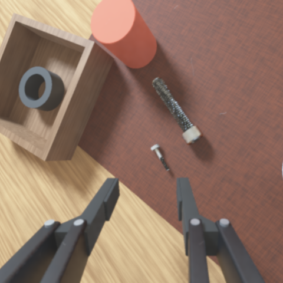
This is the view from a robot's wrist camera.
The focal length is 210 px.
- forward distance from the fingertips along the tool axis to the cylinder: 1.8 inches.
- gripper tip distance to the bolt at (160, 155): 2.0 inches.
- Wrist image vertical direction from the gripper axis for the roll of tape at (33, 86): Up.
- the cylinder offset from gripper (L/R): Left by 0.8 inches.
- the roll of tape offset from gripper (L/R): Left by 5.9 inches.
